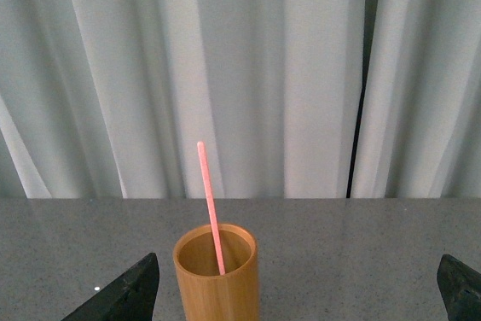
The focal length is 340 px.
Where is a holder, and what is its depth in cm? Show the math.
Position in the image: (218, 294)
Edges: (181, 294), (258, 291)
Span in the image = sqrt((258 - 181)**2 + (294 - 291)**2) = 77 px
True span ~ 7.6 cm
Depth = focal length * true span / span in the image = 340 * 7.6 / 77 = 33.6 cm
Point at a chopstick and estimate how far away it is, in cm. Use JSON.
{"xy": [210, 205], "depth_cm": 35.5}
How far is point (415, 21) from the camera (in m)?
0.507
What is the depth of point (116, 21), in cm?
49.8
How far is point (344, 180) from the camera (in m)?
0.644
